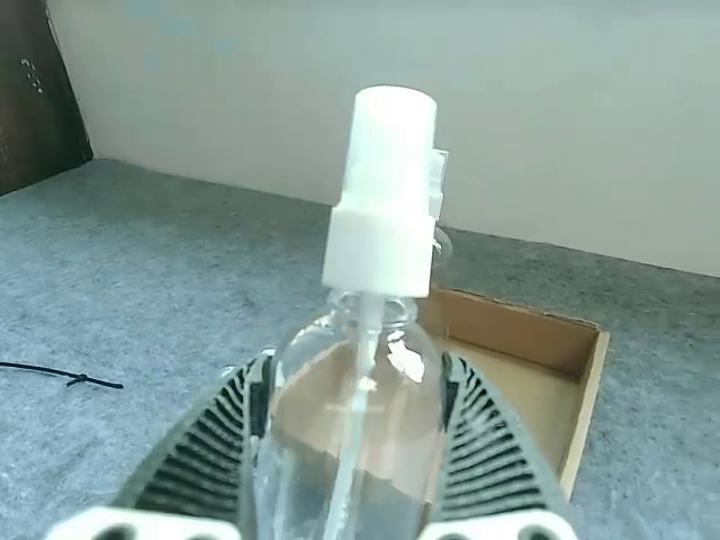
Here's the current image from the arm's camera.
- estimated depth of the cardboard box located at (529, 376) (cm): 33.2
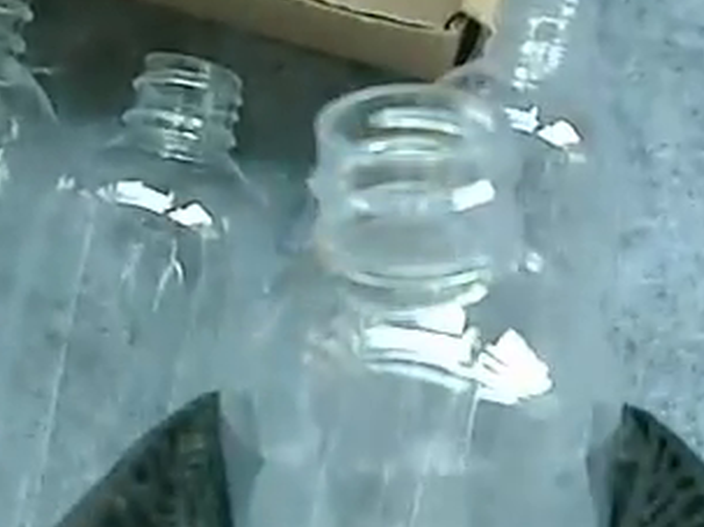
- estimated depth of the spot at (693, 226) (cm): 20.2
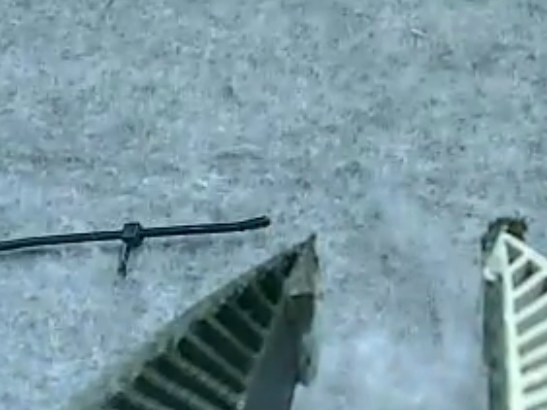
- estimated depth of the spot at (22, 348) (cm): 21.8
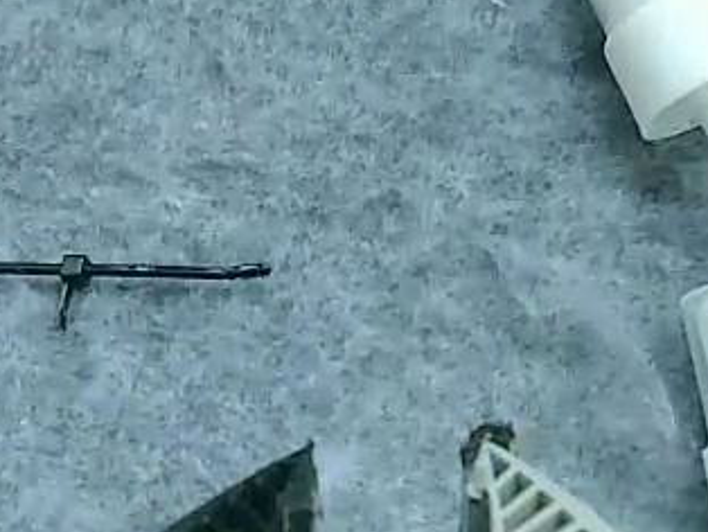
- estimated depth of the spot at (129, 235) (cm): 18.1
